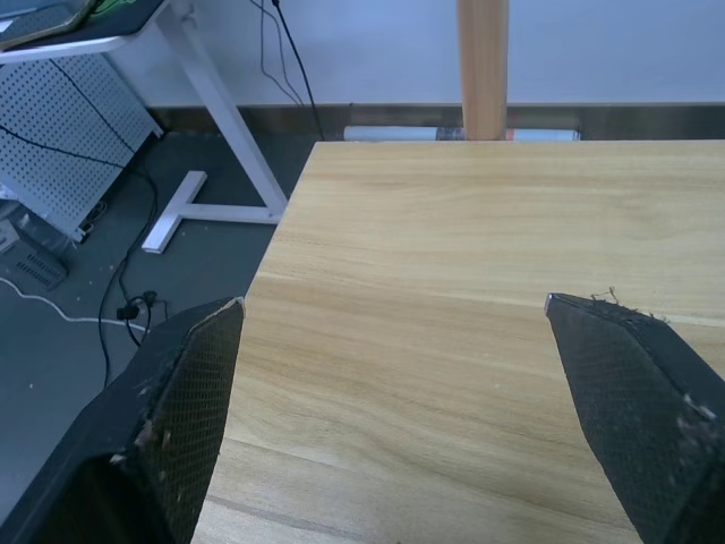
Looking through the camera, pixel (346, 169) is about 10.6 inches away.
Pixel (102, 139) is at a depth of 52.7 inches.
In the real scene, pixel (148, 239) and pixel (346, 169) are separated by 44.9 inches, point to point.
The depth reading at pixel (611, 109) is 39.0 inches.
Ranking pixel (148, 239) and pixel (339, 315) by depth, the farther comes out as pixel (148, 239).
